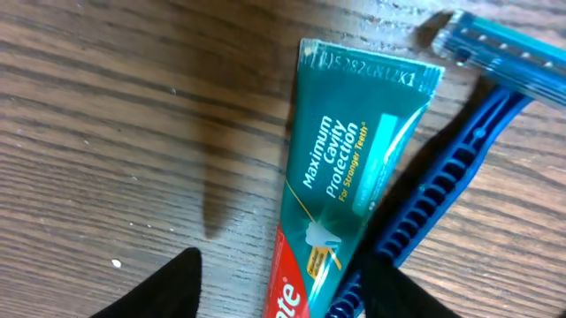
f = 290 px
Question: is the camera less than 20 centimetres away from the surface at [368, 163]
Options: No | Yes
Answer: Yes

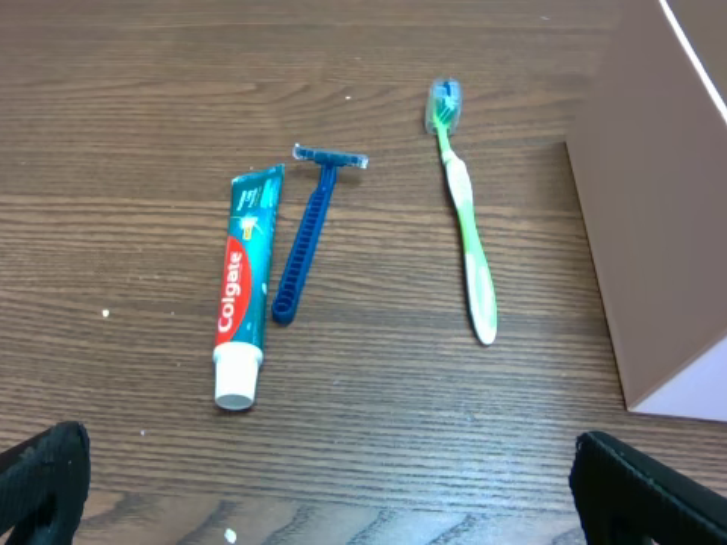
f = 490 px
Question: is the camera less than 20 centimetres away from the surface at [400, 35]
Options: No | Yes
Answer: No

